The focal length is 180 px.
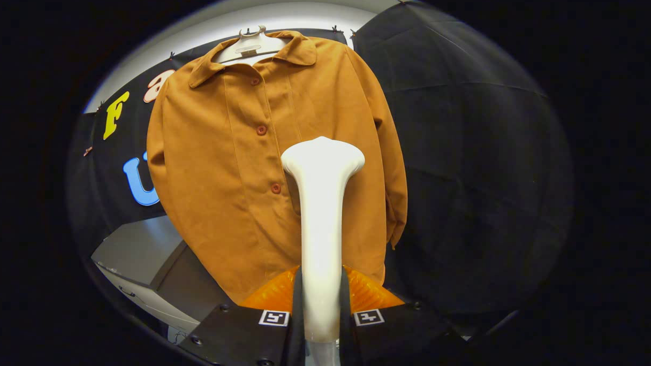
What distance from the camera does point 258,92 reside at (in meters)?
0.221

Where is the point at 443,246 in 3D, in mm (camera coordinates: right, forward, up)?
(456, 522, -271)

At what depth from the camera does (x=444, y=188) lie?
51.5 centimetres

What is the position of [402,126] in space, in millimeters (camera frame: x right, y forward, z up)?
(334, 679, 287)

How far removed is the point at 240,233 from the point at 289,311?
0.198 m

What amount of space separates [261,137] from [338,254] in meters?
0.204

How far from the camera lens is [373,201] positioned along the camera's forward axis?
11.44 inches

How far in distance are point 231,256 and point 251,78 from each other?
32.8 cm

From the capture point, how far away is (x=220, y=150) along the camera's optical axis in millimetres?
219

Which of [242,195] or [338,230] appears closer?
[338,230]

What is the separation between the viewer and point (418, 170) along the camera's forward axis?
631mm

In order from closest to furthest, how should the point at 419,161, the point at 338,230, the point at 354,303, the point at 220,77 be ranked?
the point at 354,303 → the point at 338,230 → the point at 220,77 → the point at 419,161

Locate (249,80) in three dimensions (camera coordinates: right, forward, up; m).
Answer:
(-0.117, 0.211, 0.188)

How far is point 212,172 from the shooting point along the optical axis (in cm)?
21.8

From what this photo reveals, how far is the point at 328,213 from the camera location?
133 millimetres

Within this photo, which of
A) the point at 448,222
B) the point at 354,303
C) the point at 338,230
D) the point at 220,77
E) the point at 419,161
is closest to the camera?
the point at 354,303

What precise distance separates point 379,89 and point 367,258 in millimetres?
360

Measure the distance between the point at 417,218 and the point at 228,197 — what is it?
695mm

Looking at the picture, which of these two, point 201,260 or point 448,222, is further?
point 448,222

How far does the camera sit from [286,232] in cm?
24.6

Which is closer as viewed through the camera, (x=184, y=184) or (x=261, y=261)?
(x=184, y=184)

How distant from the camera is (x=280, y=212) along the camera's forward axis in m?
0.245
